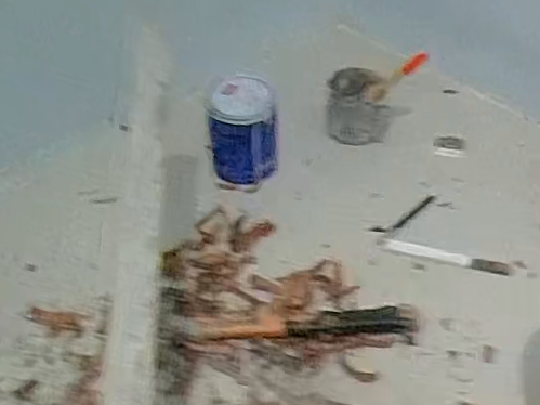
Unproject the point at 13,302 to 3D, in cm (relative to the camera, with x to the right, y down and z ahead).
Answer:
(-33.1, 12.9, 86.5)

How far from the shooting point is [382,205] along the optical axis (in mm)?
978

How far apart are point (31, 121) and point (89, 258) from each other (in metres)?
0.266

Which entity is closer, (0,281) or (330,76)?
(0,281)

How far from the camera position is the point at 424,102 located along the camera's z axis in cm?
112.8

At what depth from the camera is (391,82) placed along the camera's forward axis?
108.2 cm

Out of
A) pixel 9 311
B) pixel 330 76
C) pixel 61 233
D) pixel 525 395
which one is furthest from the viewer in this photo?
pixel 330 76

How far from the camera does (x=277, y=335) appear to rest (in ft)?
2.655

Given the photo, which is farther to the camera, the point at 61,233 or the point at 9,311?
the point at 61,233

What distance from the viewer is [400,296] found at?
847mm

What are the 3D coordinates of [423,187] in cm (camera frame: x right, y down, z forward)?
(24.2, -2.3, 103.9)

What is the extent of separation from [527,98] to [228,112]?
1.640ft

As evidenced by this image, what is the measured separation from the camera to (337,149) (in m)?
1.070

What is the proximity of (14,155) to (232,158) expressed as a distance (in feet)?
1.120

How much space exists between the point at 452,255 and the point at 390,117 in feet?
0.876

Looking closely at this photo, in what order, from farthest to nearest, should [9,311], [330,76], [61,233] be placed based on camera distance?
[330,76] → [61,233] → [9,311]

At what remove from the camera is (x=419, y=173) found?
3.461ft

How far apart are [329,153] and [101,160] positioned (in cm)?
36.1

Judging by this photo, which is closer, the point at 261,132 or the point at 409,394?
the point at 409,394

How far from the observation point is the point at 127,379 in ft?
1.699

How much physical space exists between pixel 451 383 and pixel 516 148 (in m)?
0.467

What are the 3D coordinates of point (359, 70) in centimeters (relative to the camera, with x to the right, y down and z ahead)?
(14.4, -21.0, 105.8)

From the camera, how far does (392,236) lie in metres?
0.939
